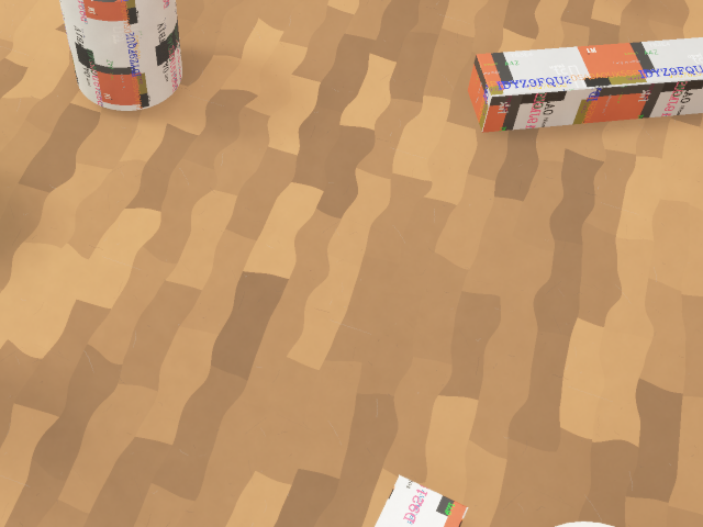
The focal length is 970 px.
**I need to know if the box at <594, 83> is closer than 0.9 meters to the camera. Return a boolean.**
true

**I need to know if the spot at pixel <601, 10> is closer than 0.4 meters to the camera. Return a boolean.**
false

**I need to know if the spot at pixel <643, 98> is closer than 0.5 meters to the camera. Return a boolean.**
false

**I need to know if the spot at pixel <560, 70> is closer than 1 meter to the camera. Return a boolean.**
true

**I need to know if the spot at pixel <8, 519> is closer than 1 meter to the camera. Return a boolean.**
true

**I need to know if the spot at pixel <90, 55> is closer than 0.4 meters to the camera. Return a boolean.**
false

